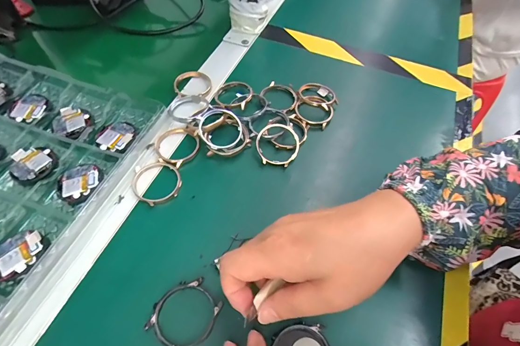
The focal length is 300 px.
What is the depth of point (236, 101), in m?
0.359
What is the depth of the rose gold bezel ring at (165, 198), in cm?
29.5
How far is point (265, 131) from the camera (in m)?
0.320
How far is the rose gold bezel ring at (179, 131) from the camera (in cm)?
32.0
